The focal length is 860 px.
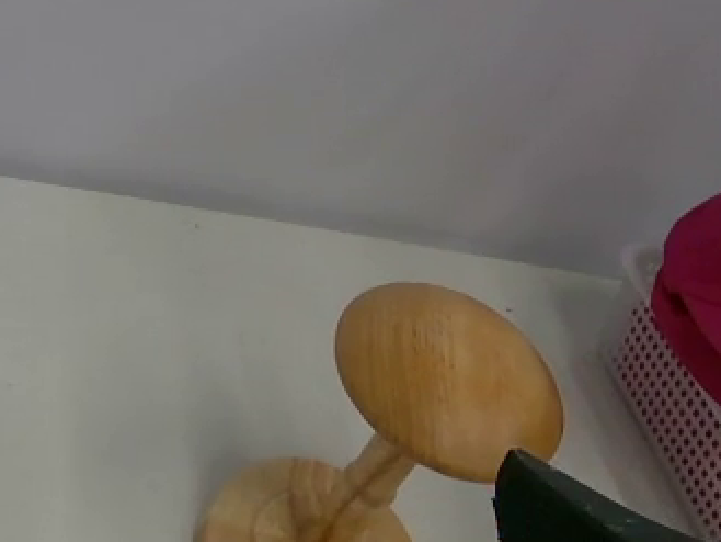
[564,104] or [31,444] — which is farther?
[564,104]

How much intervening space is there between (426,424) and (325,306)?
37.0 cm

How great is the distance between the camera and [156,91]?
70.0 cm

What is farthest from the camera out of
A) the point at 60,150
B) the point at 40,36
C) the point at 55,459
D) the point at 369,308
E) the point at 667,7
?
the point at 667,7

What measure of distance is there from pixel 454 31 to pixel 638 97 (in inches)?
8.31

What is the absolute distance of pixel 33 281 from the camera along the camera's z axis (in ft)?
2.06

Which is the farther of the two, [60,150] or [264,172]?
[264,172]

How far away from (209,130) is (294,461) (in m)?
0.31

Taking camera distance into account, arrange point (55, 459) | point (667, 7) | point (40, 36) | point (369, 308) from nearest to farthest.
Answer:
point (369, 308) → point (55, 459) → point (40, 36) → point (667, 7)

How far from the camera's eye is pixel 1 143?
27.20 inches

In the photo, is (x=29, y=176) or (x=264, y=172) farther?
(x=264, y=172)

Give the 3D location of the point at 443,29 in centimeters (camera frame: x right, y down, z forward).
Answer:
(6.4, -19.4, 73.5)

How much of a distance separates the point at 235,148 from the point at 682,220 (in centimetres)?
39.6

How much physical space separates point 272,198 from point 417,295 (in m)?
0.40

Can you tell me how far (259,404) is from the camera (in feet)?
2.09

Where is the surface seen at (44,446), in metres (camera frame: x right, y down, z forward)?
(-0.206, 0.113, 0.531)

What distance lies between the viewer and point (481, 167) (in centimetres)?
85.7

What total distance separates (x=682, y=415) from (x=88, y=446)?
498 mm

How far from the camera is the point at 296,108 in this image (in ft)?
2.46

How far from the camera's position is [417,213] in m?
0.88

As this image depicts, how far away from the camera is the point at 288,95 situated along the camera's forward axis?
0.74 metres

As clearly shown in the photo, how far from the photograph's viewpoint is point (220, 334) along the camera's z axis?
671 millimetres

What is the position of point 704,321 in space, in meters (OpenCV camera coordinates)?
(0.265, 0.041, 0.703)
